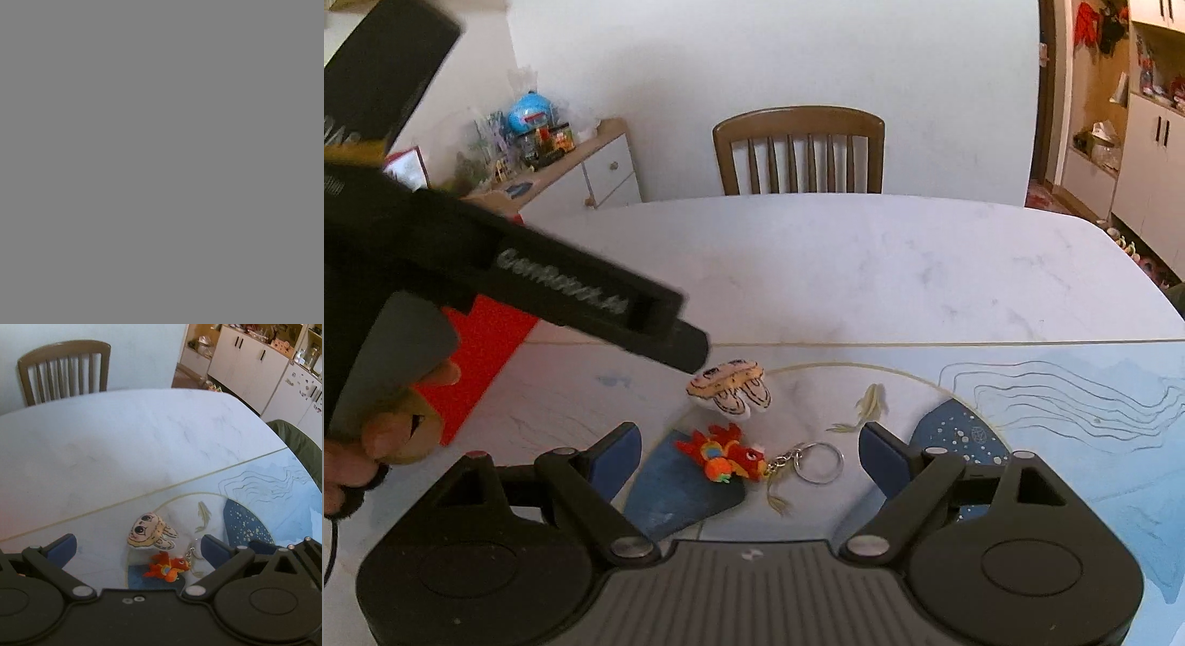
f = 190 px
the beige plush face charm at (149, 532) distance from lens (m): 0.20
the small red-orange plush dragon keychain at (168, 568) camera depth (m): 0.20
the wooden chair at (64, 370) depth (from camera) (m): 0.72
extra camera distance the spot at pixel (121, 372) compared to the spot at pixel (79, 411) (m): 0.63
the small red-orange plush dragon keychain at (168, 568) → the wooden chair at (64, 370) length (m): 0.96
